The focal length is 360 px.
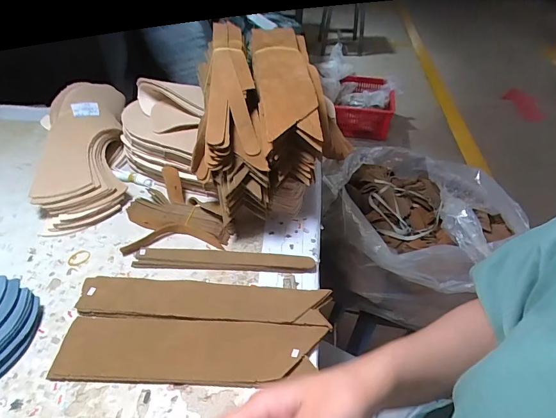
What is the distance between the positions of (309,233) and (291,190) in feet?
0.19

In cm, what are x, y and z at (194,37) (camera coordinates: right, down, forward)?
(-59.2, -121.4, 256.4)

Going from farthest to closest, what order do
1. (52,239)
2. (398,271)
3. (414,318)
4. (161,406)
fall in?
(414,318)
(398,271)
(52,239)
(161,406)

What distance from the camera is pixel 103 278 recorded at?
38.0 cm

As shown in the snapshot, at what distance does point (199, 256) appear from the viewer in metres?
0.40

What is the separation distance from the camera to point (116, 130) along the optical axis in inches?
19.36

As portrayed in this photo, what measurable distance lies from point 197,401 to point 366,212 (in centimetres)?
57.1

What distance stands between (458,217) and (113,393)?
0.49 meters

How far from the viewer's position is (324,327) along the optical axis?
1.139 ft

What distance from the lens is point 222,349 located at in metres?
0.33

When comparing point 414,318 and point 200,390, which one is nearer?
point 200,390

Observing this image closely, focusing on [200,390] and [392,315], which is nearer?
[200,390]

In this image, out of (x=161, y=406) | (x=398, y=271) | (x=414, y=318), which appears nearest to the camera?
(x=161, y=406)

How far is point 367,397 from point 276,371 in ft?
0.32

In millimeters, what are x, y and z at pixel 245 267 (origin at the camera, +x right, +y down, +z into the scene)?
(-35, 64, 396)

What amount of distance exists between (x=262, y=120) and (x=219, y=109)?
4.3cm

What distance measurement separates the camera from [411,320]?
2.184ft

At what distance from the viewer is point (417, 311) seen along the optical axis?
2.114 ft

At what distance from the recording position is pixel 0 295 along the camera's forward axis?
33.1 cm

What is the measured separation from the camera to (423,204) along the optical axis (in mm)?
791

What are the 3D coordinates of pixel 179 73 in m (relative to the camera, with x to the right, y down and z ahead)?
(-0.655, -0.896, 2.395)

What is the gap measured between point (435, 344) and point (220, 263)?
0.730 ft

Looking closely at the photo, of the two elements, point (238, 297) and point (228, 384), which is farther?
point (238, 297)
